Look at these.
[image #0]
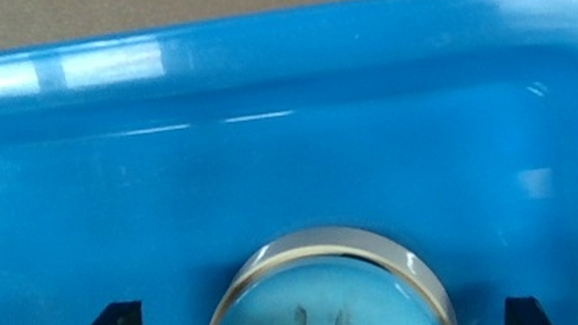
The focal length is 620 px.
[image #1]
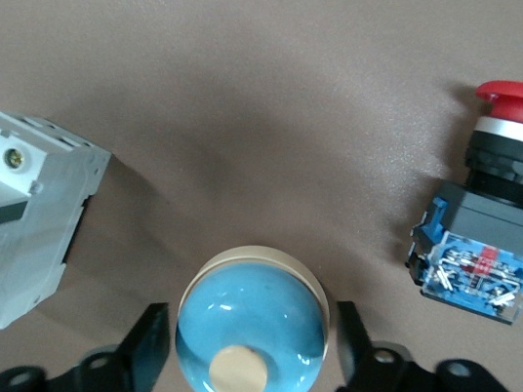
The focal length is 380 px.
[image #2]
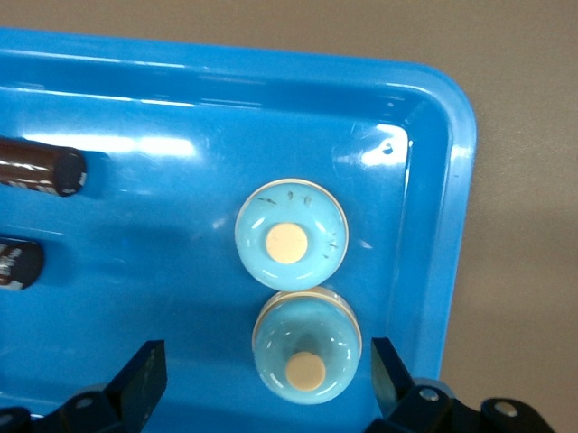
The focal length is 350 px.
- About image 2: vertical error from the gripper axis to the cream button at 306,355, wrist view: 1.1 cm down
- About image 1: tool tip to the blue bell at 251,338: 3.7 cm
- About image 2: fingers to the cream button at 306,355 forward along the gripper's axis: 1.1 cm
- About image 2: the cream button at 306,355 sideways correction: 1.9 cm to the right
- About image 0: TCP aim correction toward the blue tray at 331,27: 0.4 cm to the right, 7.6 cm up
